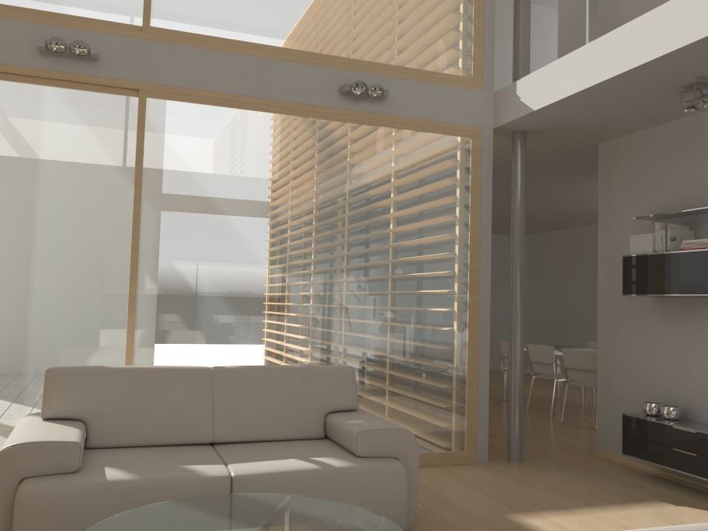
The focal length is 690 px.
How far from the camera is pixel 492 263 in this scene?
44.9 ft

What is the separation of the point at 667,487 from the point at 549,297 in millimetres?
8208

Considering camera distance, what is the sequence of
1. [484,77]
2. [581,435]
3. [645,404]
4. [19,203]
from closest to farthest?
[19,203] → [645,404] → [484,77] → [581,435]

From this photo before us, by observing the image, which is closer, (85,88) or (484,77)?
(85,88)

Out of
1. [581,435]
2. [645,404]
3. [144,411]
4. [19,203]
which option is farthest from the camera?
[581,435]

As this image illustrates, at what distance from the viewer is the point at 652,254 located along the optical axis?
5.00m

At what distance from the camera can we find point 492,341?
13.6 meters

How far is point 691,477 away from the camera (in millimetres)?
4957

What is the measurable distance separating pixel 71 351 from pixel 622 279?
4.27m

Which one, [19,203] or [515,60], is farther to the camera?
[515,60]

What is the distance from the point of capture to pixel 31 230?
4459mm

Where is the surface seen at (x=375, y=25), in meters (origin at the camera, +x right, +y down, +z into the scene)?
(0.17, -1.86, 5.32)

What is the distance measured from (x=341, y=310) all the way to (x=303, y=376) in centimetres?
105

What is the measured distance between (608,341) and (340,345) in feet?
7.78

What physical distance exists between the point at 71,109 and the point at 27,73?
34 centimetres

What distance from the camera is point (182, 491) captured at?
3169 mm

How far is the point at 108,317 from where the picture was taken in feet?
15.1

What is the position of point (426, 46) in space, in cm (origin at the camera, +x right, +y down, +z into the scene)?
(58, -174, 547)

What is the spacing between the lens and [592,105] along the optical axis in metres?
4.91

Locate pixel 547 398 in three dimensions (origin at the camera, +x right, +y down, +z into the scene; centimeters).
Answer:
(268, 184, 952)

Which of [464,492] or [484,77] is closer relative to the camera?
[464,492]

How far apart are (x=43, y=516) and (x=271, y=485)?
992mm

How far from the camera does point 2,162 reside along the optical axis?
442 cm
